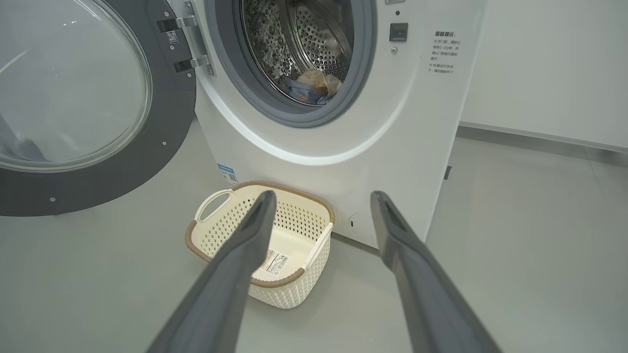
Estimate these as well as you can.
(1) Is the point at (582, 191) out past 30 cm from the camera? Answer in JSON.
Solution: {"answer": true}
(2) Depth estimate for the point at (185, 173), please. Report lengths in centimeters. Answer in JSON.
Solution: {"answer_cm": 95.4}
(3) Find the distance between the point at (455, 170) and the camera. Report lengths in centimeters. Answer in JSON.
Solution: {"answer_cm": 83.2}
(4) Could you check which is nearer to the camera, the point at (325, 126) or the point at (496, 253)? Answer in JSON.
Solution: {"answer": "point at (325, 126)"}
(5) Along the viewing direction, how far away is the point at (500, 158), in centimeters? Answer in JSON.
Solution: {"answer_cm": 86.6}
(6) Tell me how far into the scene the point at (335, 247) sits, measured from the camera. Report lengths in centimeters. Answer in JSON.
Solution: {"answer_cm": 62.9}
